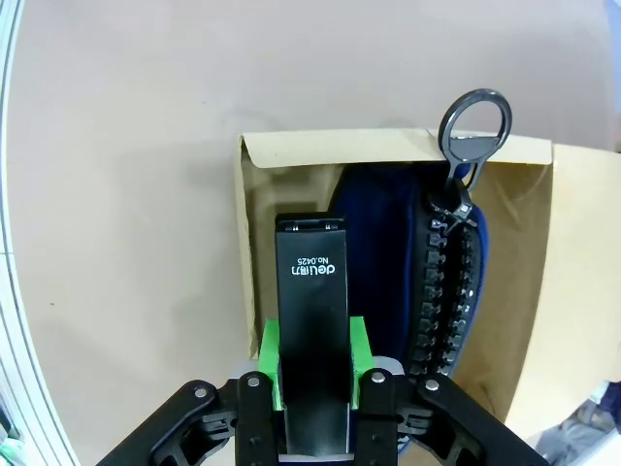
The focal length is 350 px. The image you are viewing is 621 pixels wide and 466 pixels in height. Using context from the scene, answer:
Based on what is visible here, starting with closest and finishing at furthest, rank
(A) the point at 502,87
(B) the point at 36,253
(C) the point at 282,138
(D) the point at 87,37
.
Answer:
1. (C) the point at 282,138
2. (D) the point at 87,37
3. (B) the point at 36,253
4. (A) the point at 502,87

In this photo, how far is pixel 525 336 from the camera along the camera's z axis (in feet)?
0.702

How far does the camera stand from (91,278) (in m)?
0.215

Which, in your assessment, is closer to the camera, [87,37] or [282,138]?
[282,138]

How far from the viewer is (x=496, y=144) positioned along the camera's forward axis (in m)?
0.154

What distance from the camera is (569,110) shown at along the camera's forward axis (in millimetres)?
273

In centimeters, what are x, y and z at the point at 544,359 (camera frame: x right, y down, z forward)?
(17.8, 9.1, 21.6)

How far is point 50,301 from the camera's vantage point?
210mm

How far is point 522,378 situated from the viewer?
21.6 cm

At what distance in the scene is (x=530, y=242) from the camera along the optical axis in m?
0.208

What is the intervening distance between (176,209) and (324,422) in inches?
6.37

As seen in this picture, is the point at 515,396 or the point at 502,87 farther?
the point at 502,87

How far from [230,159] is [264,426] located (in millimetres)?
174

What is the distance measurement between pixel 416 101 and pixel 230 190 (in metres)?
0.149

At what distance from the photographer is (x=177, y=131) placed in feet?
0.682

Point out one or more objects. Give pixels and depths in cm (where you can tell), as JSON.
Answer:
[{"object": "soft ribbed navy pouch", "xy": [388, 252], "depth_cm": 17.7}, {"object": "thin cardboard box", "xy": [250, 222]}]

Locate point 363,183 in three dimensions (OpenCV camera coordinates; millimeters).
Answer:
(31, -34, 206)

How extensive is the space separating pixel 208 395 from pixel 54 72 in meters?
0.230
